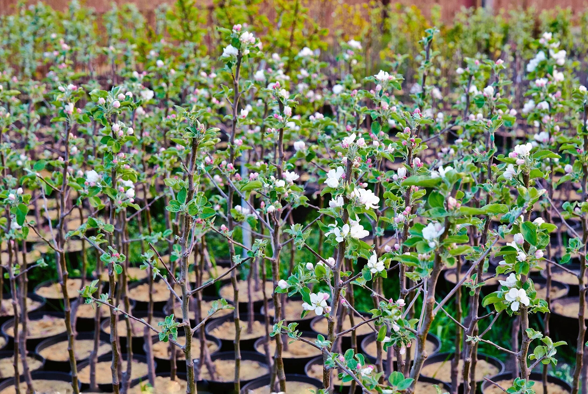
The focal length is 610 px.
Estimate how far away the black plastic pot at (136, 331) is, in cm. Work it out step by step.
Edge pixels: (103, 320), (163, 320)
Real size ≈ 36.0 cm
Apparent size = 163 - 103 = 60 px
Distance = focal length · real size / apparent size = 610 · 36.0 / 60 = 366.0 cm
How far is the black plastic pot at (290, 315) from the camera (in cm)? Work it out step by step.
Edge pixels: (267, 302), (314, 317)
Real size ≈ 30.6 cm
Apparent size = √((314 - 267)² + (317 - 302)²) = 49 px
Distance = focal length · real size / apparent size = 610 · 30.6 / 49 = 380.9 cm
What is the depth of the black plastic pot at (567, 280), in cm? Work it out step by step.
Edge pixels: (542, 270), (578, 294)
Real size ≈ 29.8 cm
Apparent size = √((578 - 542)² + (294 - 270)²) = 43 px
Distance = focal length · real size / apparent size = 610 · 29.8 / 43 = 422.7 cm
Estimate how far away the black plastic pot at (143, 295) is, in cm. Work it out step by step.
Edge pixels: (128, 295), (169, 295)
Real size ≈ 27.1 cm
Apparent size = 169 - 128 = 41 px
Distance = focal length · real size / apparent size = 610 · 27.1 / 41 = 403.2 cm
